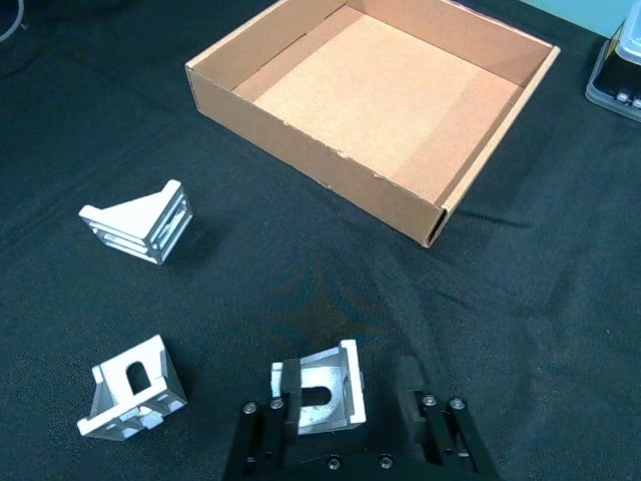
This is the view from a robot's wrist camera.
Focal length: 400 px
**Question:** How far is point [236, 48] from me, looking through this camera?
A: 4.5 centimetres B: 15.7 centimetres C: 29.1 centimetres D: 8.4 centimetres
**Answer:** C: 29.1 centimetres

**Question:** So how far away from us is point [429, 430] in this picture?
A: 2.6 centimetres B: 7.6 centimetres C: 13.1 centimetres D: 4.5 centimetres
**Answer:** C: 13.1 centimetres

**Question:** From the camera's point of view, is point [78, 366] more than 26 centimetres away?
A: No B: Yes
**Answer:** A: No

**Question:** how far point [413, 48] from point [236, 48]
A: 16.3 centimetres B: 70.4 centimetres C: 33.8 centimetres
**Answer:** A: 16.3 centimetres

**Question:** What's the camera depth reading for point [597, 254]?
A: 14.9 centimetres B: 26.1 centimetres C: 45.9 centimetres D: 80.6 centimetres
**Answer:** B: 26.1 centimetres

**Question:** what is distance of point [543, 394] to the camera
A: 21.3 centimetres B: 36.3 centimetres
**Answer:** A: 21.3 centimetres

